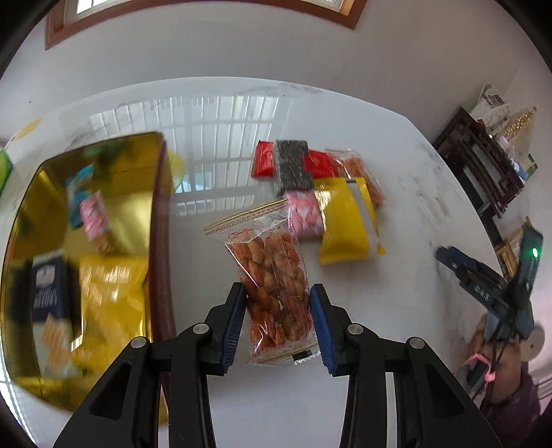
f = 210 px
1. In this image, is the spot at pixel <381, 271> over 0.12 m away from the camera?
Yes
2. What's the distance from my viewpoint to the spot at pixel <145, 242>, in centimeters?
16.3
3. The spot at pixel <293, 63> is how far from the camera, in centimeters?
80.6
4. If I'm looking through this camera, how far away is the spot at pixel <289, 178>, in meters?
0.198
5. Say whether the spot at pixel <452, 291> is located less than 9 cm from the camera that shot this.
No
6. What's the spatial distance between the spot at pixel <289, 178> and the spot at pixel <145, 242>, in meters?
0.147
